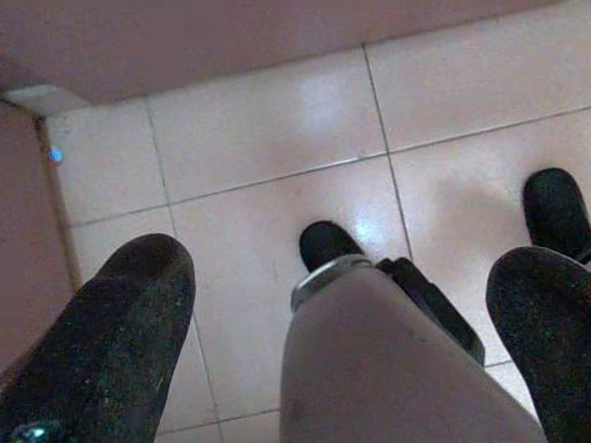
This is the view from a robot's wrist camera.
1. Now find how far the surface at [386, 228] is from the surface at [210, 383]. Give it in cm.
approx. 30.1cm
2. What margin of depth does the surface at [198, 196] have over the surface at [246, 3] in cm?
approx. 21.2cm
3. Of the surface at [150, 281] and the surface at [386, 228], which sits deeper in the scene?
the surface at [386, 228]
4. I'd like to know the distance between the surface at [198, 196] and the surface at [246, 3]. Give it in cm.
approx. 27.4cm
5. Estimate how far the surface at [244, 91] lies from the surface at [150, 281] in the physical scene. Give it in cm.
approx. 57.2cm
